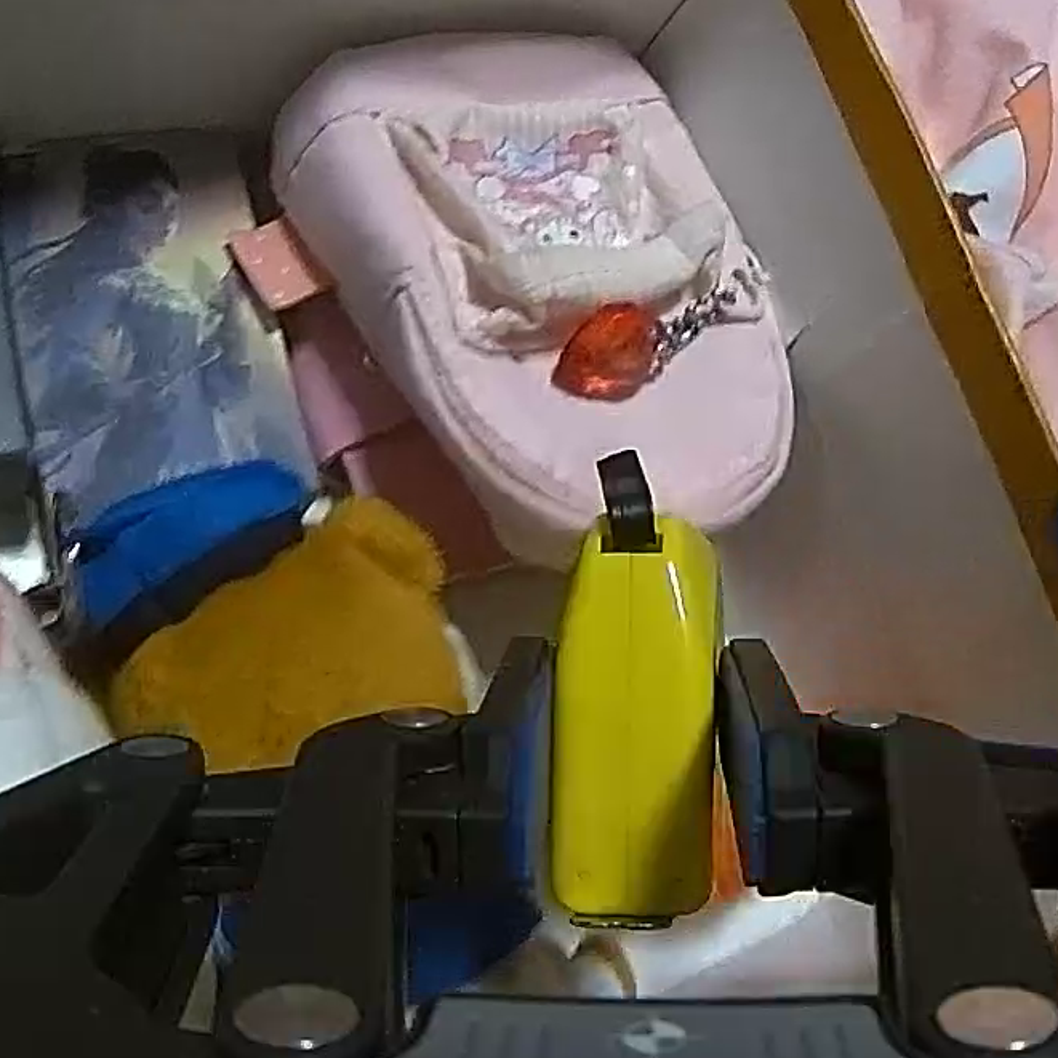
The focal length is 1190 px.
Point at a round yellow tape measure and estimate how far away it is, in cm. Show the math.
Pixel: (633, 725)
Edges: (553, 688), (716, 695)
Size in pixels = sqrt((716 - 553)**2 + (695 - 688)**2) = 163 px
True size ~ 1.8 cm
Distance from the camera = focal length * true size / size in pixels = 1190 * 1.8 / 163 = 13.1 cm
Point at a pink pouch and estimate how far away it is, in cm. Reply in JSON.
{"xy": [553, 261], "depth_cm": 22.3}
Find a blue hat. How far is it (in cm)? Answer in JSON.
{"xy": [189, 540], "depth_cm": 17.5}
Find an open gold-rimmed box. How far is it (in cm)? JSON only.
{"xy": [873, 85], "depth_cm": 23.3}
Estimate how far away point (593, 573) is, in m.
0.138
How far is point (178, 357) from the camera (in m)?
0.222
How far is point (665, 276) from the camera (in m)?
0.233
